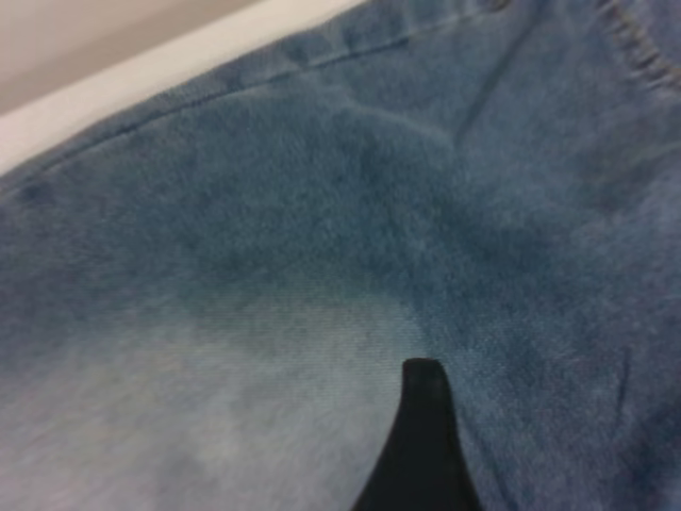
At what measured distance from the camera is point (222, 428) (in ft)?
0.70

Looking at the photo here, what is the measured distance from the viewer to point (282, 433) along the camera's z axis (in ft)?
0.70

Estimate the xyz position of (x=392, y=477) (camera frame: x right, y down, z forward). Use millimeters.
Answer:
(6, 28, 86)

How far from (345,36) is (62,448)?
0.568ft

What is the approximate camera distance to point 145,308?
8.58 inches

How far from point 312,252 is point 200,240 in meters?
0.04

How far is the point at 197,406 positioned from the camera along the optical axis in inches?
8.37

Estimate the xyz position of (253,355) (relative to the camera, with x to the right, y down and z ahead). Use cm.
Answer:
(-3.1, 3.1, 21.7)

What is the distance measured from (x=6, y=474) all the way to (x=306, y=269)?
114 millimetres

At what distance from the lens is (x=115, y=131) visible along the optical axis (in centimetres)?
22.9

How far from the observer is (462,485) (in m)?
0.08

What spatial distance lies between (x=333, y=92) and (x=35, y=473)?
16.2 cm

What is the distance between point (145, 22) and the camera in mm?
242

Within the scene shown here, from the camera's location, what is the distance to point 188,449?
0.692 feet

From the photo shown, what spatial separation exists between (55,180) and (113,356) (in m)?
0.06

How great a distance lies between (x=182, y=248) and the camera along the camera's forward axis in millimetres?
224

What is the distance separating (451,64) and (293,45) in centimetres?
6.1

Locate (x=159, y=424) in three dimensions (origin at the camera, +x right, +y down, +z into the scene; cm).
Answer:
(-6.1, 5.2, 21.1)
